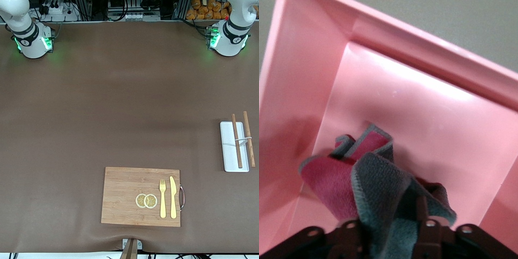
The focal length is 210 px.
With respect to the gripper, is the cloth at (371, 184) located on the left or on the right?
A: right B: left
B
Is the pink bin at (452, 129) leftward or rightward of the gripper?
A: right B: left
A
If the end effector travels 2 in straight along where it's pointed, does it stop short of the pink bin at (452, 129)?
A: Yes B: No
A
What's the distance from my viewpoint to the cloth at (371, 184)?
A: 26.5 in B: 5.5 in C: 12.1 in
B
